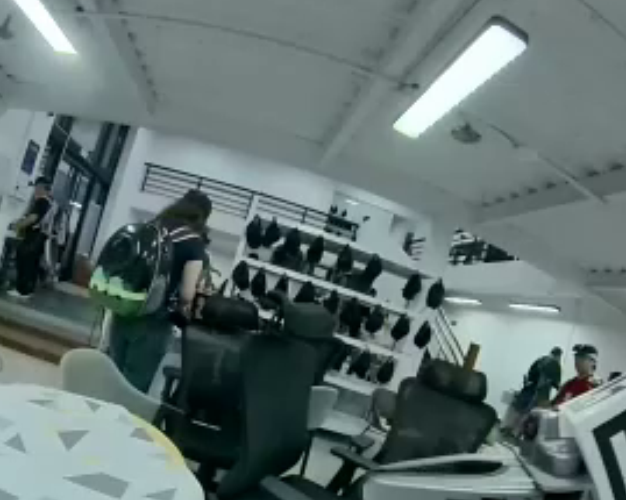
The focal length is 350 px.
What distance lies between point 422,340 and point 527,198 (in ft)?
5.826

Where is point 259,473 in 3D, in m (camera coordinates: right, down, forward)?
(-0.158, 0.786, 1.075)

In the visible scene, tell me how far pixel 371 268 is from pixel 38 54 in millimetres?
3799

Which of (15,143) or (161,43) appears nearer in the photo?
(161,43)

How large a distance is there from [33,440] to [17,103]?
4588mm

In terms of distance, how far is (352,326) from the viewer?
3.209m

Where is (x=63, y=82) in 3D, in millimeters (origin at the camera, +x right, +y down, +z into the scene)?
(-2565, -2017, 3214)

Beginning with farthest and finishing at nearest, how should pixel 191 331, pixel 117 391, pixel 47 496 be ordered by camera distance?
1. pixel 191 331
2. pixel 117 391
3. pixel 47 496

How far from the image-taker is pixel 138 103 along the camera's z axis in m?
3.501

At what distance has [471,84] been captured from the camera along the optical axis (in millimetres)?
1868

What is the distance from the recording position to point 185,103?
3598 mm

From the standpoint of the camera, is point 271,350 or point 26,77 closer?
point 271,350

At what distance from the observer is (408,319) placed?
3356mm

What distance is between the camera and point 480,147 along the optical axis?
314.5 cm

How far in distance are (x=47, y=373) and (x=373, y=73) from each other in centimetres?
335.8

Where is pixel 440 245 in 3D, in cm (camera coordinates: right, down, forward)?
(143.9, -7.9, 409.7)

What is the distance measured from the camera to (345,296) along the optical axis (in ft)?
10.648

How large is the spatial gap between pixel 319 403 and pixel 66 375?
1342 millimetres

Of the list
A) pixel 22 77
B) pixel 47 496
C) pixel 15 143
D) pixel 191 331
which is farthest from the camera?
pixel 15 143

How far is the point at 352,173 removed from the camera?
407.5cm

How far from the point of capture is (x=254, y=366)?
1096 mm

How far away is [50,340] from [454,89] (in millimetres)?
3875
